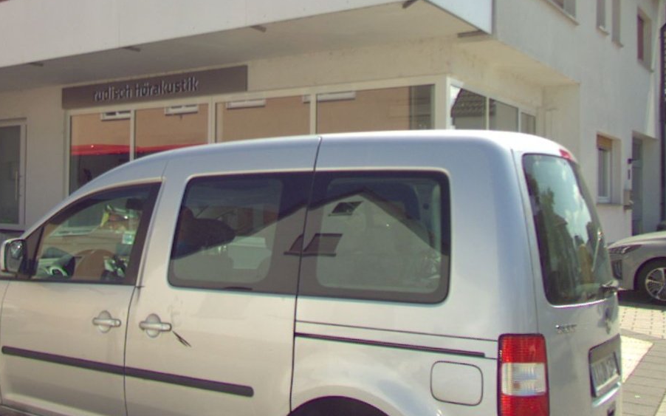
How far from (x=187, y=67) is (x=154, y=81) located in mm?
930

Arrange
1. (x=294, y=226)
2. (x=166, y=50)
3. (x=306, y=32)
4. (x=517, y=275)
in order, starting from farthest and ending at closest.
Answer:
1. (x=166, y=50)
2. (x=306, y=32)
3. (x=294, y=226)
4. (x=517, y=275)

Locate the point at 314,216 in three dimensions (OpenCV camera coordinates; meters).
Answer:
(-0.13, 0.05, 4.73)

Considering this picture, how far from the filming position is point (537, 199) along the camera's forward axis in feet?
9.27

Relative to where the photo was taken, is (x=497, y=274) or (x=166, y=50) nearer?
(x=497, y=274)

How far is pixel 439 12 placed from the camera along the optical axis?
8.72 meters

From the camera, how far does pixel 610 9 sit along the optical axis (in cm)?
1581

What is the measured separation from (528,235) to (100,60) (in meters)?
9.47

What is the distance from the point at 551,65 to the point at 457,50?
2375 mm

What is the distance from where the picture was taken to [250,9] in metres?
8.83

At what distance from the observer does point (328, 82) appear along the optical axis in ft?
35.8

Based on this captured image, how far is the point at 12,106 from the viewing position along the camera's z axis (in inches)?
566

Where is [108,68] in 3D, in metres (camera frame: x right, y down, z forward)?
(-3.67, -2.24, 11.66)

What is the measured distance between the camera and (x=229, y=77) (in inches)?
460

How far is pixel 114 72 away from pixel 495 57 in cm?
603

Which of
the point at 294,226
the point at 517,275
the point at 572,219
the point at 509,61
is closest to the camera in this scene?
the point at 572,219

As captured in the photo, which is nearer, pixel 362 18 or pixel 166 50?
pixel 362 18

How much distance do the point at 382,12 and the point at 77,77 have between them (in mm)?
6459

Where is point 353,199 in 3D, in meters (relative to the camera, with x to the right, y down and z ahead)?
(0.07, -0.04, 3.13)

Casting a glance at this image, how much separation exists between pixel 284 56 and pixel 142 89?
297 centimetres

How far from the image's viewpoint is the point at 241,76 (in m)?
11.6

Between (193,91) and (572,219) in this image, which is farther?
(193,91)

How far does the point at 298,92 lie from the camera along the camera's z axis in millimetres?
11237
